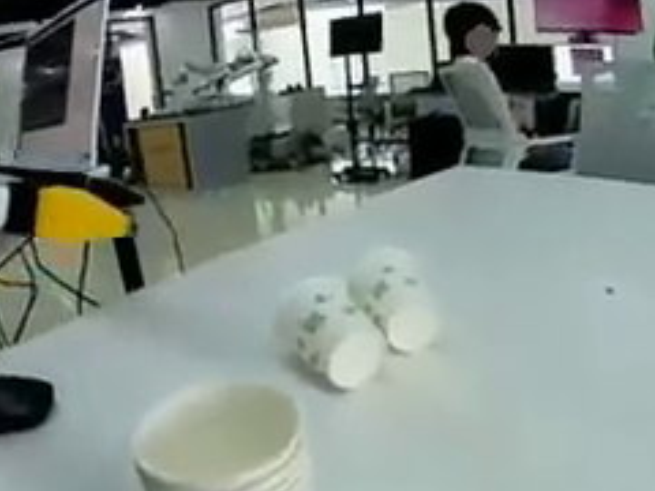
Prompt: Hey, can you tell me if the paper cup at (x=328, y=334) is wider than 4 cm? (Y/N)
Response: Y

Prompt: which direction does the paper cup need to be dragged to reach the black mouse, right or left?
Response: left

